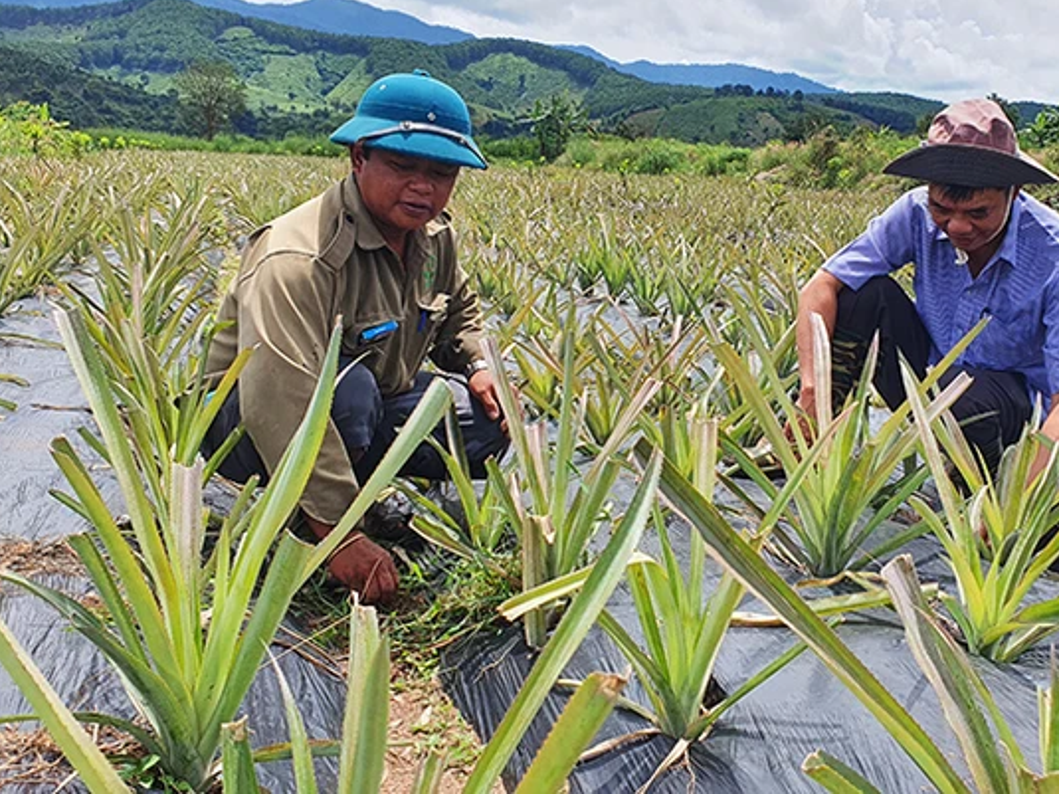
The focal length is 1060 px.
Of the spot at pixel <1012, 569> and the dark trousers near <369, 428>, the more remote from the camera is the dark trousers near <369, 428>.
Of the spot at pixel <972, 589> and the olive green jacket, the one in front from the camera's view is the spot at pixel <972, 589>.
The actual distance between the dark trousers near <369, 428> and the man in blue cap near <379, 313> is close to 0.2 meters.
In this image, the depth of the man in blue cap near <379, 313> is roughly 2.0 meters.
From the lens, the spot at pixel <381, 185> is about 1.9 meters away.
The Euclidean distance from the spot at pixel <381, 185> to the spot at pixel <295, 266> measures 0.2 meters.
